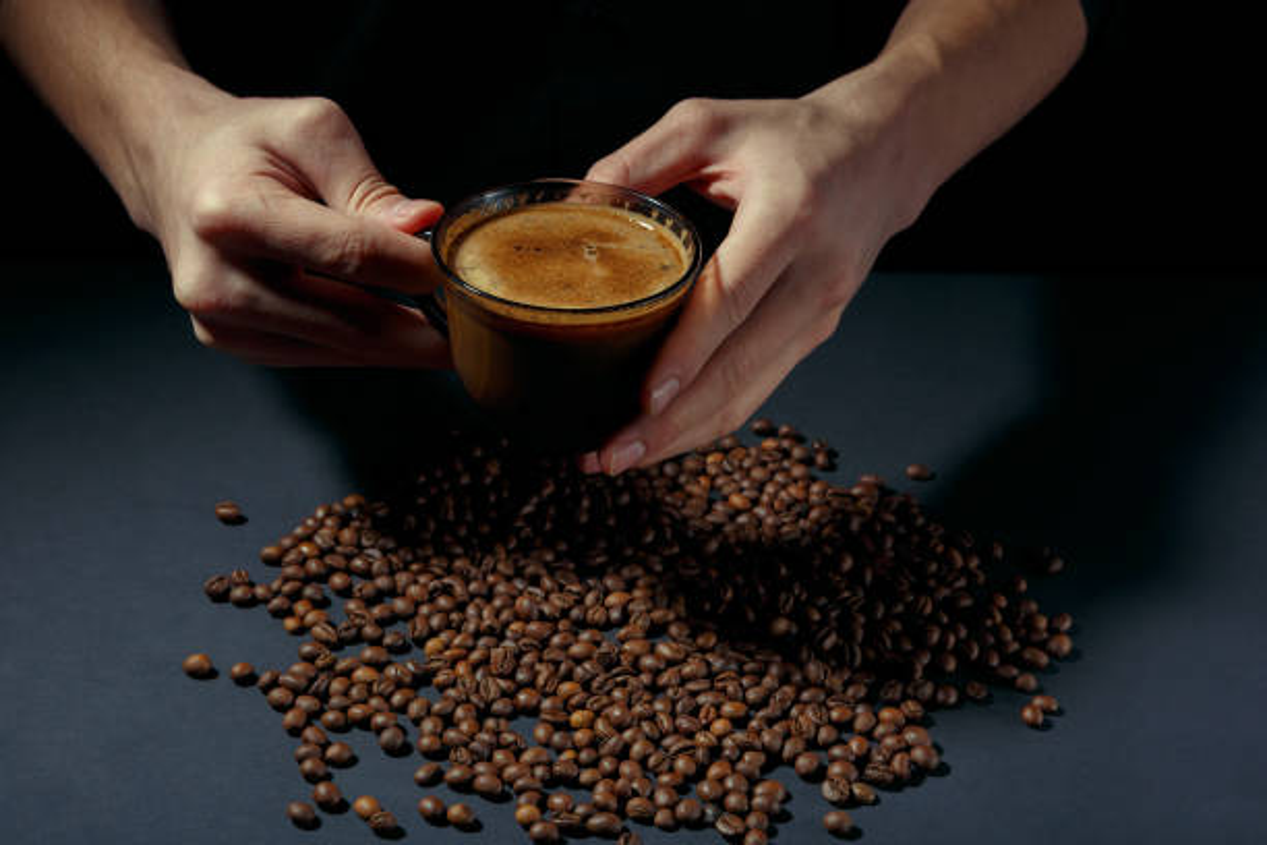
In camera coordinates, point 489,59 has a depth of 75.1cm.
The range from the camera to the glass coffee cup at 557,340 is 51.1cm.
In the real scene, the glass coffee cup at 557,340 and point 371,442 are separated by 20.2cm, point to point.
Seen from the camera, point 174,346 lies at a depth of 73.3cm.
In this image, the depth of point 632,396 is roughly 54.9cm.
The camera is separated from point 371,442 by 69.4cm.
